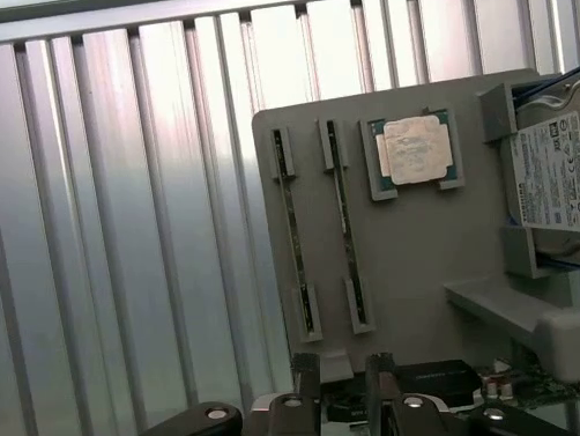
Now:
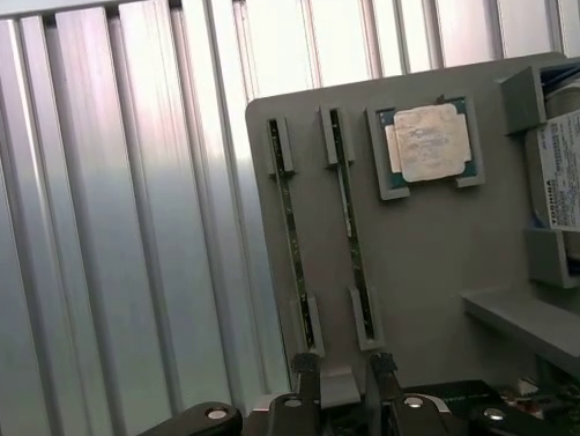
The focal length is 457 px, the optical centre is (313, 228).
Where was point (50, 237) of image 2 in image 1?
[77, 233]
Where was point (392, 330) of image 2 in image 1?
[382, 316]
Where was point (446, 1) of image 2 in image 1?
[431, 22]
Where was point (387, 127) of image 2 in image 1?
[378, 136]
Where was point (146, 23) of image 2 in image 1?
[163, 43]
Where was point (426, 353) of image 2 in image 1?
[413, 337]
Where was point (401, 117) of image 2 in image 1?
[390, 127]
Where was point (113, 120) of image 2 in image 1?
[134, 129]
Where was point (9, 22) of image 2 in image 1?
[42, 42]
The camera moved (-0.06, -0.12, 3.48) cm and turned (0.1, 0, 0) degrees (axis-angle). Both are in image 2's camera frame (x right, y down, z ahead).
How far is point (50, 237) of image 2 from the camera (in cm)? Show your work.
Match in image 1: (77, 233)
Lens distortion: small
Corrected for the turn = (77, 233) rotated by (-0.1, 0, 0) degrees = (77, 234)
Disparity in x = 77 - 50 = 27 px
Pixels from centre = 77 - 313 = -236 px
Depth = (focal length · move right - pixels from centre · move ahead) / disparity = (457 · (-0.06) - (-236) · 3.48) / 27 = (-27.42 - (-821.28)) / 27 = 793.86 / 27 = 29.4 cm
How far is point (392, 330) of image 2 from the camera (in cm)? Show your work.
Match in image 1: (382, 316)
Lens distortion: small
Corrected for the turn = (382, 316) rotated by (-0.1, 0, 0) degrees = (382, 317)
Disparity in y = 317 - 330 = -13 px
Pixels from centre = 317 - 228 = 89 px
Depth = (focal length · move down - pixels from centre · move ahead) / disparity = (457 · (-0.12) - 89 · 3.48) / (-13) = (-54.84 - 309.72) / (-13) = -364.56 / (-13) = 28.0 cm
